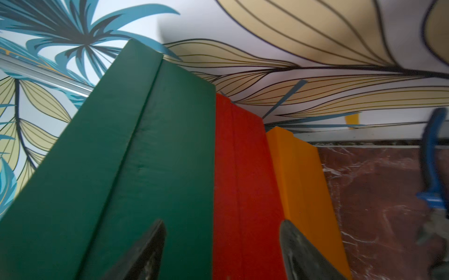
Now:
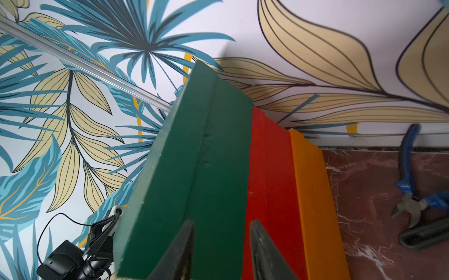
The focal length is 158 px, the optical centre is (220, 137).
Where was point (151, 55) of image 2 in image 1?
[94, 50]
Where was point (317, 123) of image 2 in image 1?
[309, 115]
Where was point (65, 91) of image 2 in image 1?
[12, 104]
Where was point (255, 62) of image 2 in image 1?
[217, 44]
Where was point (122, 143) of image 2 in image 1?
hidden
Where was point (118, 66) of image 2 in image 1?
[68, 68]
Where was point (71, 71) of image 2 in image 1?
[16, 79]
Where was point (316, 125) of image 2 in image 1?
[307, 118]
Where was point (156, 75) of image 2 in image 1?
hidden
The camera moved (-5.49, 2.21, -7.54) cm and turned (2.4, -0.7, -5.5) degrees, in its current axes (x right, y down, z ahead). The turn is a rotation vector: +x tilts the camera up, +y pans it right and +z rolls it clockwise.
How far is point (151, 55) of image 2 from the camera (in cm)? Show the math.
Same point in image 1: (94, 50)
Lens distortion: small, but non-square pixels can throw off triangulation
Estimated depth ≈ 39.3 cm
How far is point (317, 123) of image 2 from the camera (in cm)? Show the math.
Same point in image 1: (309, 115)
Lens distortion: small
Corrected for the turn = (309, 115) rotated by (-2.4, 0.7, 5.5) degrees = (313, 130)
Parallax in y = 130 - 123 = 7 px, too small to triangulate
Estimated depth ≈ 37.3 cm
